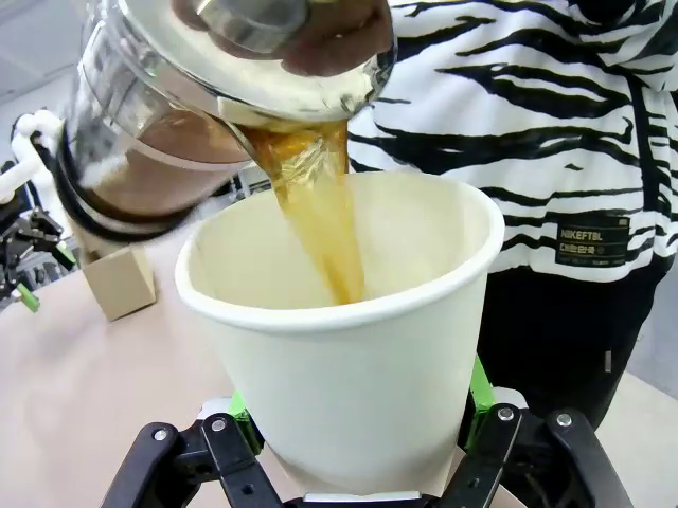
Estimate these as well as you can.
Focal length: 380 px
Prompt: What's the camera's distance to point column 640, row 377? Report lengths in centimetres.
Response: Around 108.4 cm.

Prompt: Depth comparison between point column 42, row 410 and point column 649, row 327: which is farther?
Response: Point column 649, row 327.

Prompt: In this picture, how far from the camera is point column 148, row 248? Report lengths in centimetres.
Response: Around 75.7 cm.

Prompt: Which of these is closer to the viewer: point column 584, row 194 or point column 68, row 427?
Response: Point column 584, row 194.

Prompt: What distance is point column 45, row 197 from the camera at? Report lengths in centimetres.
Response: Around 167.9 cm.

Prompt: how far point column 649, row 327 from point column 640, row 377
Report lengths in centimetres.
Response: Around 33.1 cm.

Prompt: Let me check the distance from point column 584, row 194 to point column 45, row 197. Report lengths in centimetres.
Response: Around 233.4 cm.

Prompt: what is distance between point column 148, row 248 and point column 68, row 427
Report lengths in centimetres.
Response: Around 50.9 cm.

